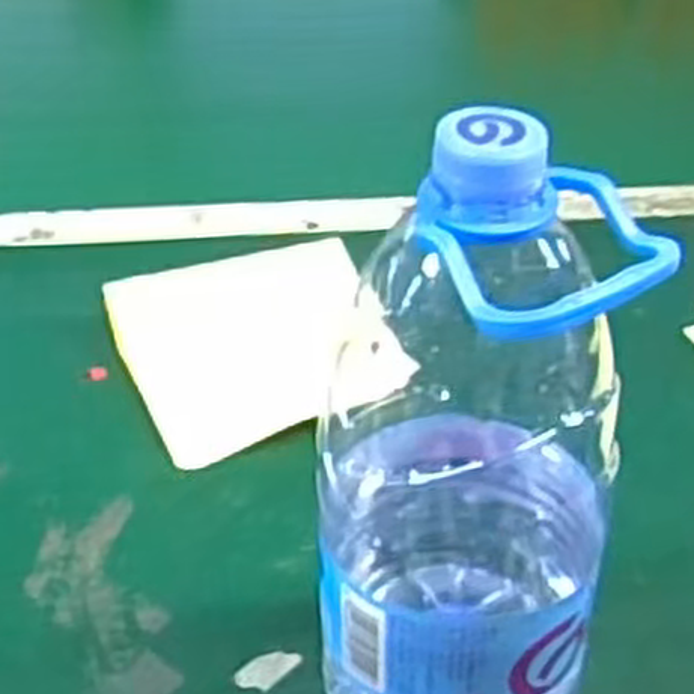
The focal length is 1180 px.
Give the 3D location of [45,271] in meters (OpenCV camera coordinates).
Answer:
(-0.175, -0.042, 0.724)

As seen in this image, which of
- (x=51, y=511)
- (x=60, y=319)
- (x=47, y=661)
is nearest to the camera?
(x=47, y=661)

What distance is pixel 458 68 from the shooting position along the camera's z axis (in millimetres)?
1337

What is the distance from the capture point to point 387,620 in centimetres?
39.2

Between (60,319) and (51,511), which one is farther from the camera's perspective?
(60,319)

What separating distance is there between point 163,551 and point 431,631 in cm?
19.3

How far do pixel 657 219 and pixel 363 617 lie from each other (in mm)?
443

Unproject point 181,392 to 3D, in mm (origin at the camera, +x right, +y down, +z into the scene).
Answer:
(-81, 23, 600)

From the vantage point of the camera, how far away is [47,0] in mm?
1338

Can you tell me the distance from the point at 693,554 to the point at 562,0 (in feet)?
2.835

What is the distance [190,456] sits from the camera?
1.922 feet

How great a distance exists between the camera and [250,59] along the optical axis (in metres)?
1.377

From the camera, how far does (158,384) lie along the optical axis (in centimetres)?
60.6

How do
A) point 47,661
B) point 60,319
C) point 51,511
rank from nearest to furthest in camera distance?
point 47,661, point 51,511, point 60,319

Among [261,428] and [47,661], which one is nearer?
[47,661]

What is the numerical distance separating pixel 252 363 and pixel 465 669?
0.790ft

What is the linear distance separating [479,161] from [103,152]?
1.157 m

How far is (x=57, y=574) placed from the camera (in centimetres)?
53.2

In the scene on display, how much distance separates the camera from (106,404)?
0.618 m

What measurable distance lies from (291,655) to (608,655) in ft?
0.443

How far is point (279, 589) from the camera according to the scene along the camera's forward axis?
525mm

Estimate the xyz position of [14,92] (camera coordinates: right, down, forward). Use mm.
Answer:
(-362, -277, 1381)
